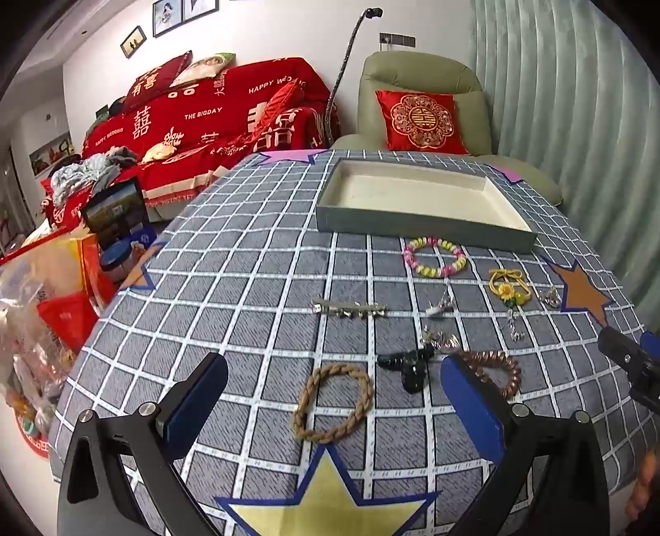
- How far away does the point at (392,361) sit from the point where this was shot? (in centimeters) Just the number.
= 16.1
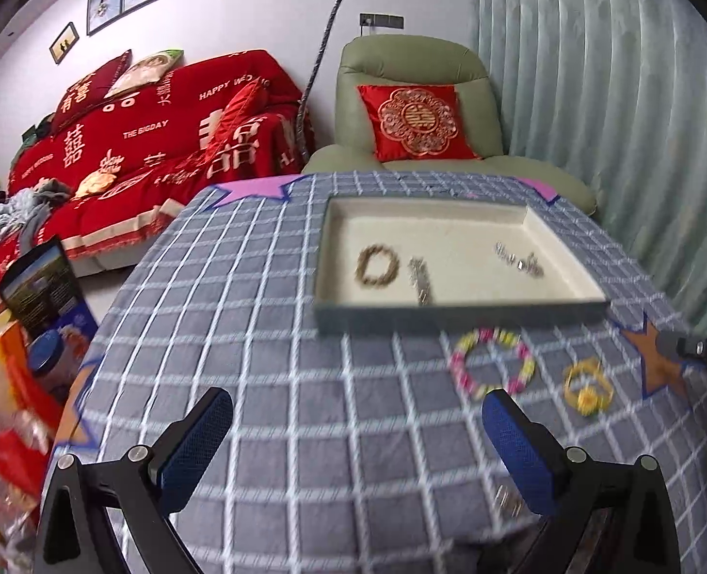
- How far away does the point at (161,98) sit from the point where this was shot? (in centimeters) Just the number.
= 112.9
